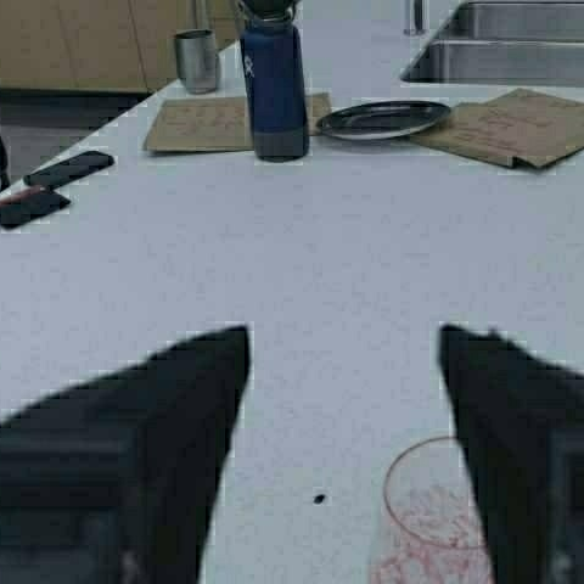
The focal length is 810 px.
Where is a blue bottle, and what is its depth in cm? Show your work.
Position in the image: (269, 39)
Opposite edges: (246, 87), (303, 82)
Span in pixels = sqrt((303 - 246)^2 + (87 - 82)^2) = 57 px
Real span ≈ 8.1 cm
Distance = focal length * real span / span in pixels = 810 * 8.1 / 57 = 115.1 cm
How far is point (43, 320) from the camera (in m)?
0.866
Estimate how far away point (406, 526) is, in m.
0.325
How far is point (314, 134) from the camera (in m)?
1.275
